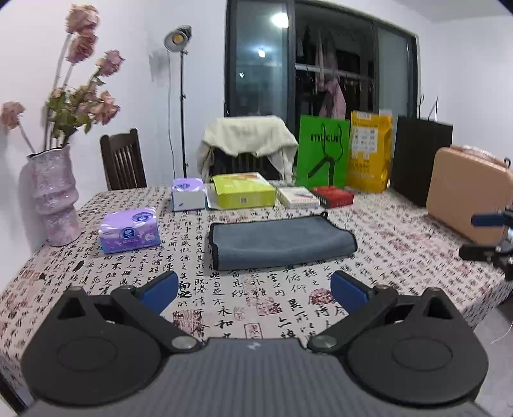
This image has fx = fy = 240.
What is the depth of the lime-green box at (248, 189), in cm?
71.2
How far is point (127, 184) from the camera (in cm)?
111.7
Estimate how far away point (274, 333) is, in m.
0.296
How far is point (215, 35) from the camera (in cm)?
169.6
